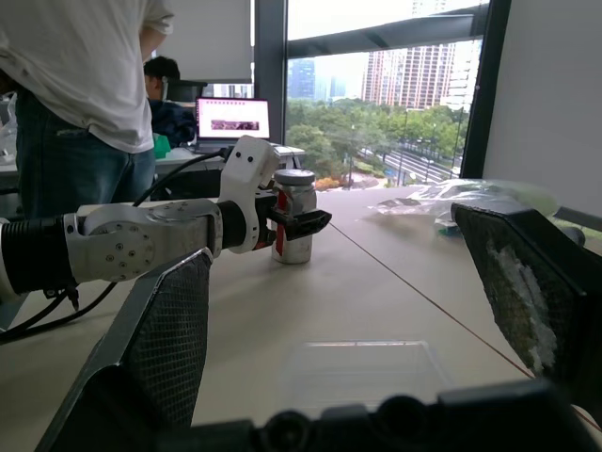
[INFO] estimated depth of pixel (435, 295): 42.4 centimetres
[INFO] pixel (566, 343) camera depth: 6.1 centimetres
[INFO] deeper object, pixel (141, 321) vs pixel (99, 220): pixel (99, 220)
